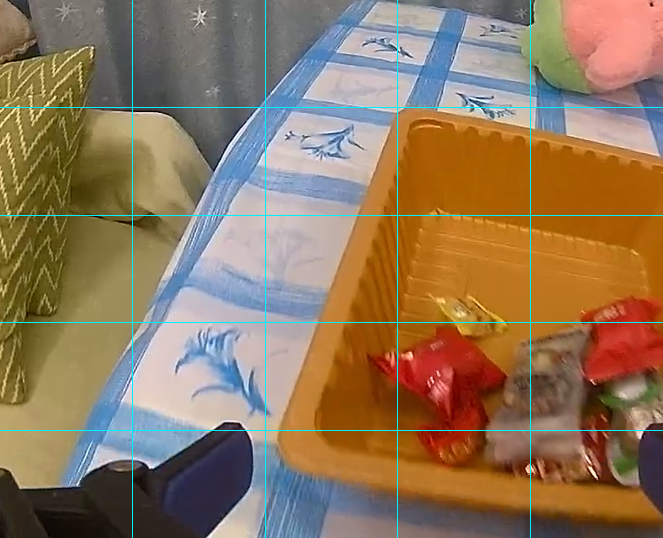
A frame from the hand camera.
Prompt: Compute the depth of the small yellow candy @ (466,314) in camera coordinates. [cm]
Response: 34.8 centimeters

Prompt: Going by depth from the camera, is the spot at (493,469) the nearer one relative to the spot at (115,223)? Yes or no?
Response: yes

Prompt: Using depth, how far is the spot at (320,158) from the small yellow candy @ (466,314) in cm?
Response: 18.5 centimeters

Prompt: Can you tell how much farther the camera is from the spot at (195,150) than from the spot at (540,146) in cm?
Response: 52.6 centimeters

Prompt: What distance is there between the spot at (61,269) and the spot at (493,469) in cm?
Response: 73.2 centimeters

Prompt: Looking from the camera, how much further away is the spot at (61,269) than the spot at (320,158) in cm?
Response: 36.5 centimeters

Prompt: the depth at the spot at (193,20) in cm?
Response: 87.2 centimeters

